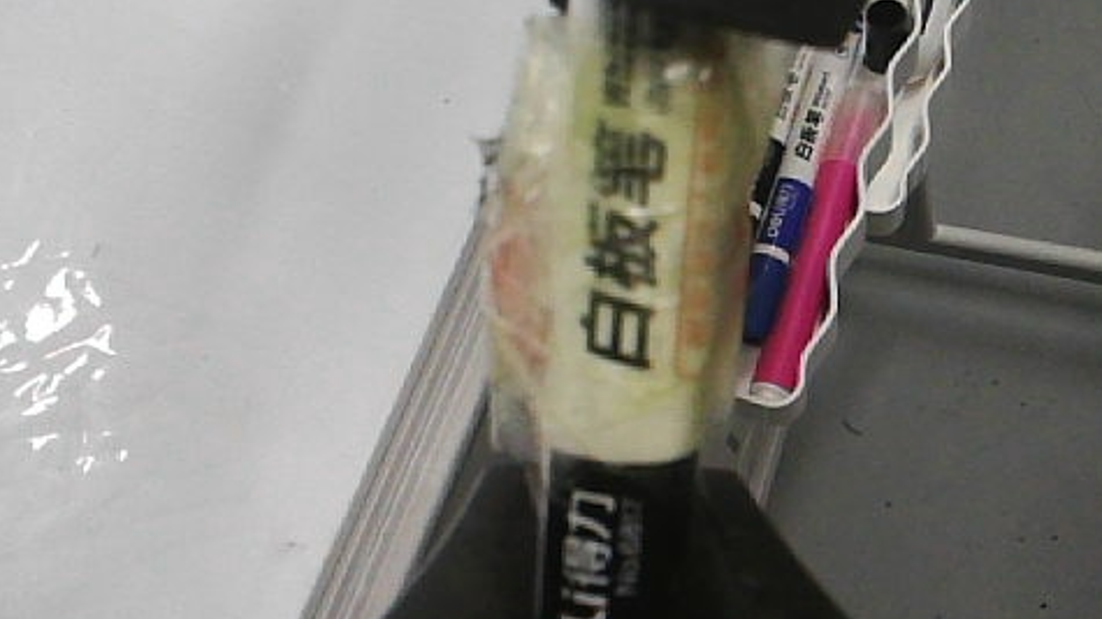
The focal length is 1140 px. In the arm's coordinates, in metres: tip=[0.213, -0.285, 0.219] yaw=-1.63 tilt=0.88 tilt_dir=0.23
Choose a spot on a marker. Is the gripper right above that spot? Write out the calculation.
Marker: pixel (887, 22)
Spot straight below the gripper: (609, 554)
Offset right in the picture ~ 0.028 m
Offset up in the picture ~ 0.269 m
Picture right, in the arm's axes = (cos(yaw), sin(yaw)) = (cos(-1.63), sin(-1.63)) = (-0.059, -0.998)
Picture up, in the arm's axes = (-sin(yaw), cos(yaw)) = (0.998, -0.059)
Move = offset right * picture right + offset up * picture up = 0.028 * (-0.059, -0.998) + 0.269 * (0.998, -0.059) = (0.267, -0.044) m
Goal = tip + move = (0.213, -0.285) + (0.267, -0.044) = (0.480, -0.329) m
Distance to move = sqrt(0.267**2 + (-0.044)**2) = 0.271 m
Lined up (within 0.02 m)? 0.271 >= 0.02, so no
